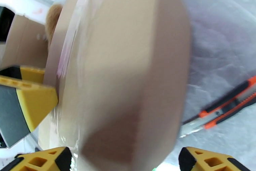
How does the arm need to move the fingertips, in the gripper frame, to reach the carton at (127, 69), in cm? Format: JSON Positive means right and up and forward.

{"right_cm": -0.1, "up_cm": 5.5, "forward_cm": 1.9}

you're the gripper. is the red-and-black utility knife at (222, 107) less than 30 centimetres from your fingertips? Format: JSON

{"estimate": true}

